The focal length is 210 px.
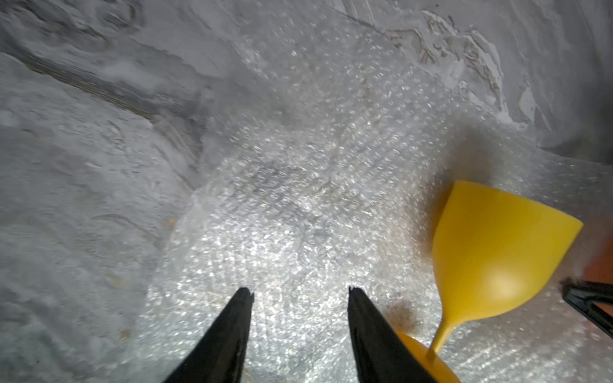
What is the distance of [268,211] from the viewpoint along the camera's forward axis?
0.190 m

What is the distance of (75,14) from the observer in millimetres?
145

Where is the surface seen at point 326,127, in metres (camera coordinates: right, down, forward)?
(0.021, -0.046, 0.188)

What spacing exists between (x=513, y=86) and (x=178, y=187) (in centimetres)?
33.4

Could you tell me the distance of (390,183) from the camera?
8.25 inches

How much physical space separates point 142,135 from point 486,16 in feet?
1.042

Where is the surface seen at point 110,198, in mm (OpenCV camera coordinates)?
(-150, 11, 168)

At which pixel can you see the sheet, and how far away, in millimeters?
(298, 198), 194 millimeters

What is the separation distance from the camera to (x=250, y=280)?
0.645 feet

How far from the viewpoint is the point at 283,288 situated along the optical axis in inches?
8.03

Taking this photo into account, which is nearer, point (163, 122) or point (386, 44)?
point (163, 122)

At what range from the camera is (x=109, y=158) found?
6.37 inches

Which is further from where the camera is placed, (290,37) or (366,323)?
(290,37)

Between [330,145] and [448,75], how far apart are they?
0.430 feet

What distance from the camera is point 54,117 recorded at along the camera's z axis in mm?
152

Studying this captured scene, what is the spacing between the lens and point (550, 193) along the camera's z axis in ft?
0.827

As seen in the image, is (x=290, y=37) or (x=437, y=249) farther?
(x=437, y=249)

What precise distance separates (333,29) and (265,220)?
16.0 centimetres
